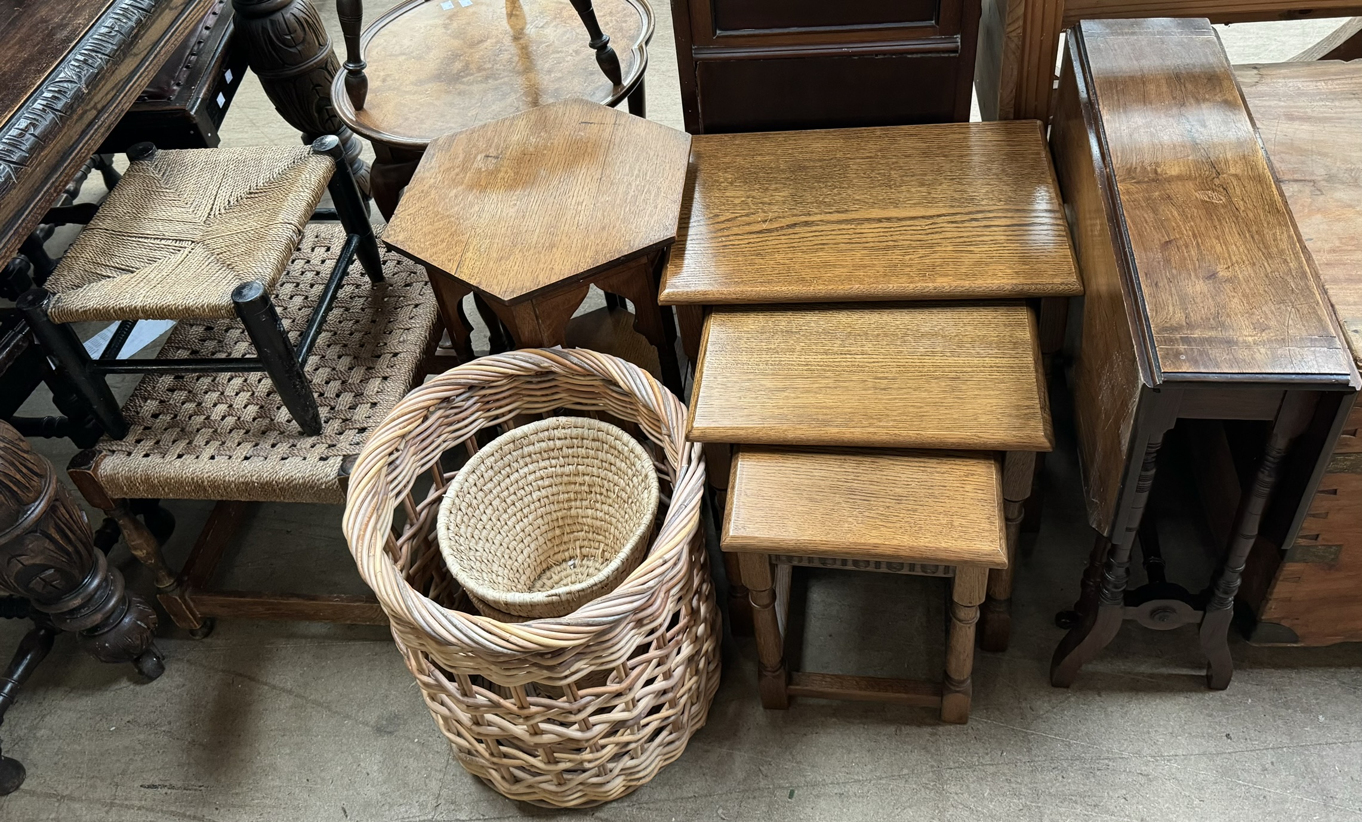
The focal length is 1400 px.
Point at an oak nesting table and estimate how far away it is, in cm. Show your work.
Location: (872, 368)
Edge pixels: (868, 698), (872, 131)
Span in the image = √((872 - 868)² + (698 - 131)²) = 567 px
Actual span ≈ 68.5 cm
Depth = focal length × actual span / span in the image = 1400 × 68.5 / 567 = 169.1 cm
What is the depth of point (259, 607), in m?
1.949
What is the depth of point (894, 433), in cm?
157.8
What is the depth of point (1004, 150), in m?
1.874
